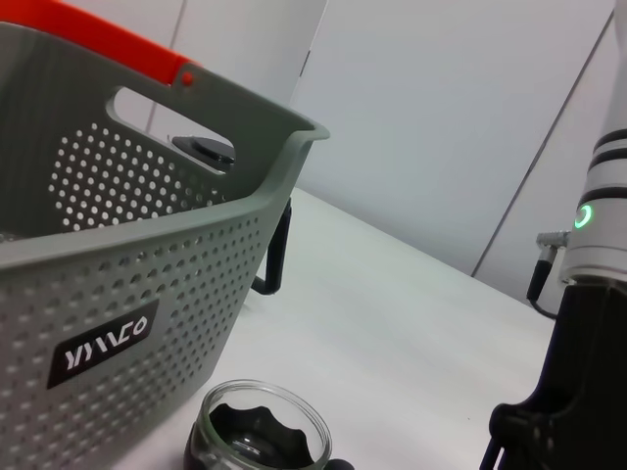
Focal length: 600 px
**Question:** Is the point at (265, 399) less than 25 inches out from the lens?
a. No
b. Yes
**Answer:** b

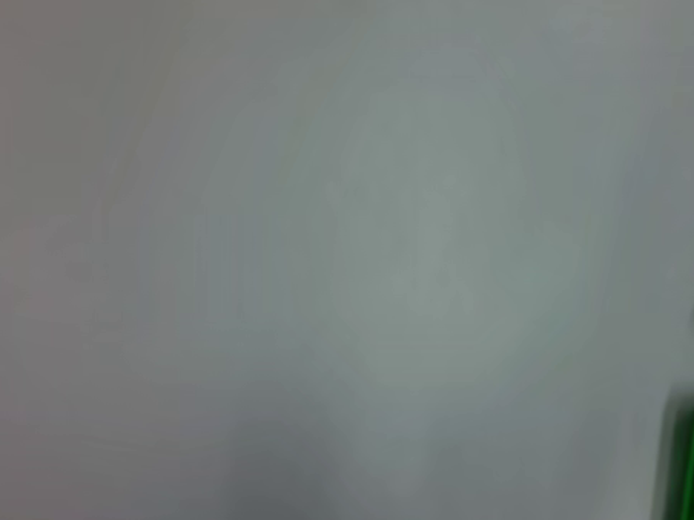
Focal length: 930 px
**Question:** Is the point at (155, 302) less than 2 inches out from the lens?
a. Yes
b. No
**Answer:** b

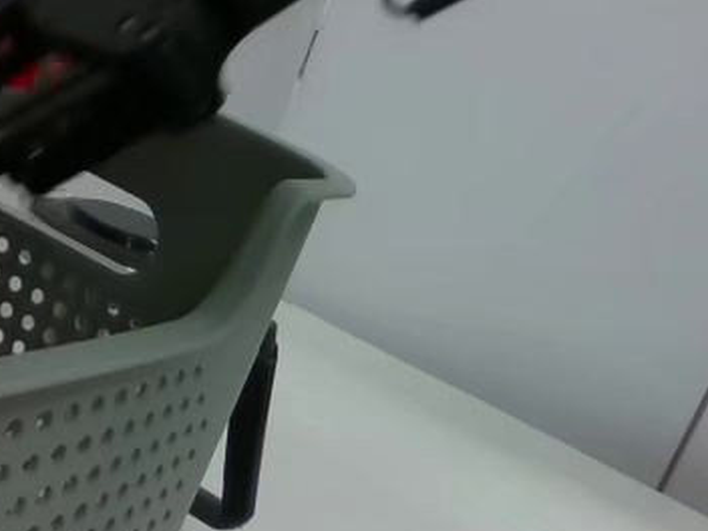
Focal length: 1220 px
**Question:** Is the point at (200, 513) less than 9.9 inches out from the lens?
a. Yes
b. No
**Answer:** b

